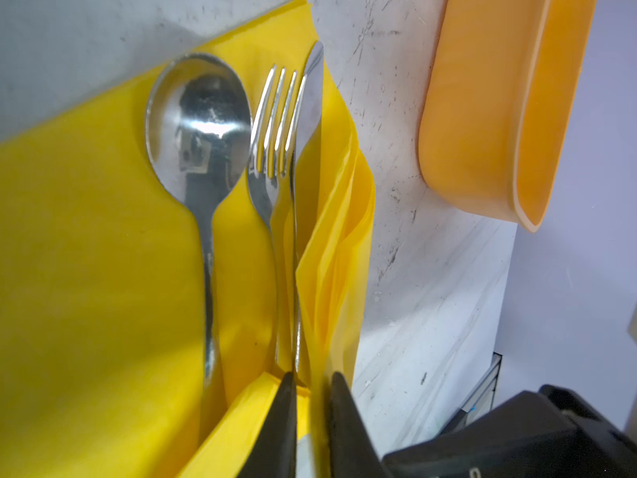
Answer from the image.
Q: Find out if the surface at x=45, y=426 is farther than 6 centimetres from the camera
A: yep
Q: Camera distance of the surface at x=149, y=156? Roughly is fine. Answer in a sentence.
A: The range from the camera to the surface at x=149, y=156 is 8 centimetres.
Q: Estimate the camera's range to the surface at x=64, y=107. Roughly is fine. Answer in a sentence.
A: The camera sees the surface at x=64, y=107 at a depth of 7 centimetres.
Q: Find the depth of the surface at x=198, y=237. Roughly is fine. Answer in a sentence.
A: The camera sees the surface at x=198, y=237 at a depth of 10 centimetres.
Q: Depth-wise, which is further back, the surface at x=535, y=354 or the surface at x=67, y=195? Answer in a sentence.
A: For the surface at x=535, y=354 versus the surface at x=67, y=195, the deeper object is the surface at x=535, y=354.
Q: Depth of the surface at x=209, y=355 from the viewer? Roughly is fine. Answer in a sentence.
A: The surface at x=209, y=355 has a depth from the camera of 11 centimetres.
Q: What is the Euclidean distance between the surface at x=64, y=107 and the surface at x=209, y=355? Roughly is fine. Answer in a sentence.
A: The estimated distance from the surface at x=209, y=355 to the surface at x=64, y=107 is 9 centimetres.
